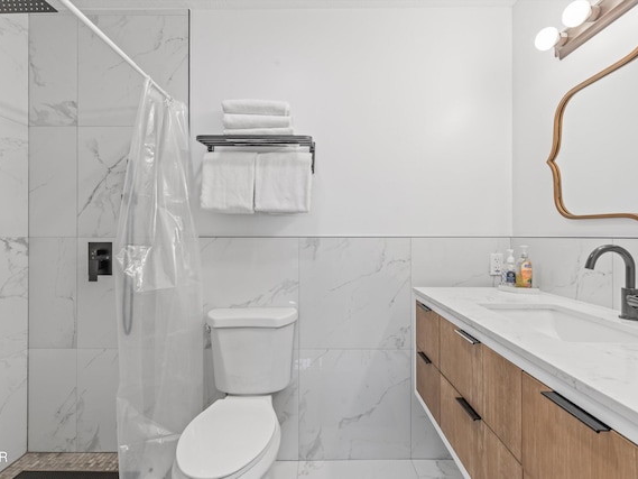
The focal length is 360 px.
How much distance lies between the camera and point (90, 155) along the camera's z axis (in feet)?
5.84

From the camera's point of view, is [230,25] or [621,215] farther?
[230,25]

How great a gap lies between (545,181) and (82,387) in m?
2.38

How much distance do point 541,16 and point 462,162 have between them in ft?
2.24

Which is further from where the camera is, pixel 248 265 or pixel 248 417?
pixel 248 265

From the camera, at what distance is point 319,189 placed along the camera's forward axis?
1782mm

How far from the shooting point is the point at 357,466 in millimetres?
1723

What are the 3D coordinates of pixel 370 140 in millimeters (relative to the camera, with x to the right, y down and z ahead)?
(257, -493, 1785)

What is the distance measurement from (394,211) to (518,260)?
2.10 ft

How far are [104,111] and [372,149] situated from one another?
136 cm

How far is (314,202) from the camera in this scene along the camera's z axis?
1.78 metres

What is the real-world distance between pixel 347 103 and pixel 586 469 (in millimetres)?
1619

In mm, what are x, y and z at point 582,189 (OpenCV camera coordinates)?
(985, -189, 1343)

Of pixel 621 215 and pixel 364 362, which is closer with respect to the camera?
pixel 621 215

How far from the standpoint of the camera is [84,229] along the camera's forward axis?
1.78 metres

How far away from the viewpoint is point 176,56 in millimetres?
1789

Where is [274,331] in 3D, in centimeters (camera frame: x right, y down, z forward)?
(-20, 41, 159)

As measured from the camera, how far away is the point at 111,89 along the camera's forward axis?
1781 millimetres

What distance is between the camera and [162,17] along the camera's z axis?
1781 millimetres

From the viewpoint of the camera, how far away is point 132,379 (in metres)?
1.27

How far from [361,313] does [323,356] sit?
284 mm
